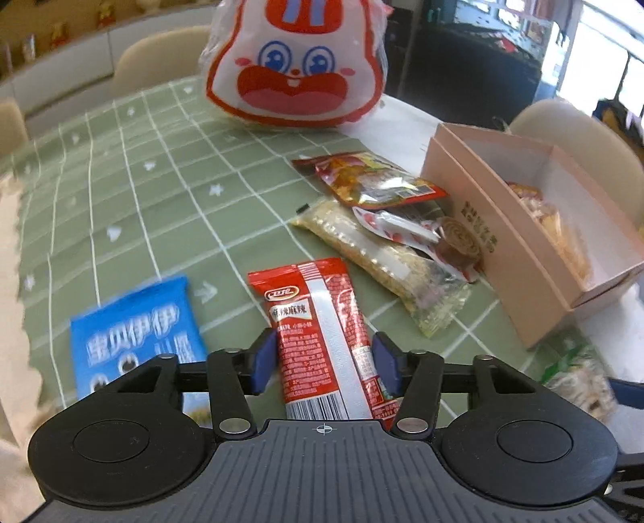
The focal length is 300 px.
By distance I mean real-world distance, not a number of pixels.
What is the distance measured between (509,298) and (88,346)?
0.932ft

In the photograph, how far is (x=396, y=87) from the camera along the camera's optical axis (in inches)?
80.18

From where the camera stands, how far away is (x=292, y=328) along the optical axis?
5.87 inches

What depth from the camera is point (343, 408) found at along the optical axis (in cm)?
12.7

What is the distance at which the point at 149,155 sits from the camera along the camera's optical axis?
29.5 cm

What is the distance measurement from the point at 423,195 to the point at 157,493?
24.7cm

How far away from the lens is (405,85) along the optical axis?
79.98 inches

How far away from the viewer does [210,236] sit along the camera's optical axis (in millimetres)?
219

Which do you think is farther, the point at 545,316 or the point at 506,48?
the point at 506,48

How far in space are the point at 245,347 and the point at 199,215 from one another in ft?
0.41

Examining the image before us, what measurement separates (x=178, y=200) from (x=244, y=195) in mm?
61

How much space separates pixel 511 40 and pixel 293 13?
2.02m

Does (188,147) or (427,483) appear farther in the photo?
(188,147)

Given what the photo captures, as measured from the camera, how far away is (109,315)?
5.99 inches

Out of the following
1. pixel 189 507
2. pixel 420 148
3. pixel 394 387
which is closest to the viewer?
pixel 189 507

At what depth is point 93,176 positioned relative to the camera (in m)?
0.27

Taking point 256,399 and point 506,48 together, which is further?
point 506,48

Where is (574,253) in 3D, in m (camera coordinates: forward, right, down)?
(0.195, 0.220, -0.011)

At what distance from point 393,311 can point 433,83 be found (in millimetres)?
2274

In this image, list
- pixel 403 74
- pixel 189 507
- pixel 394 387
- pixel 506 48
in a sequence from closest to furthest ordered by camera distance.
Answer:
1. pixel 189 507
2. pixel 394 387
3. pixel 506 48
4. pixel 403 74

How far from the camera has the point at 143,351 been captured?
139mm

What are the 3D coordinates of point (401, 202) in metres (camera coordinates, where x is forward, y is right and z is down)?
(0.221, 0.060, -0.049)

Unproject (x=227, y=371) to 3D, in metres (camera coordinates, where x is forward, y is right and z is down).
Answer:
(0.084, -0.029, 0.032)
